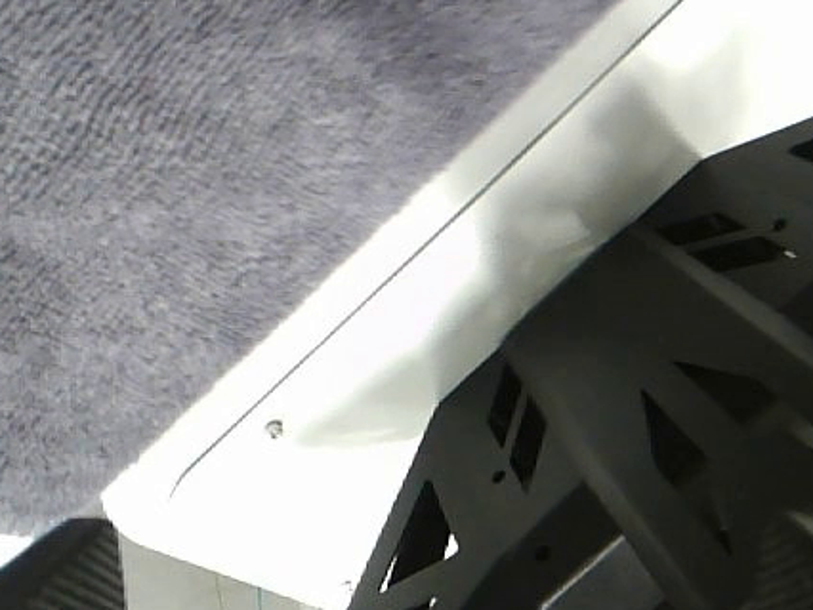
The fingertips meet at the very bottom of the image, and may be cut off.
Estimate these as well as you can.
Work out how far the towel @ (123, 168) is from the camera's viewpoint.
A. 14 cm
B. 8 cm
A.
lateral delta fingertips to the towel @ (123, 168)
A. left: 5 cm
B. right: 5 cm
A.
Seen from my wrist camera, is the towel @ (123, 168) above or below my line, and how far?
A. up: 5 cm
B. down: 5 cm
A.
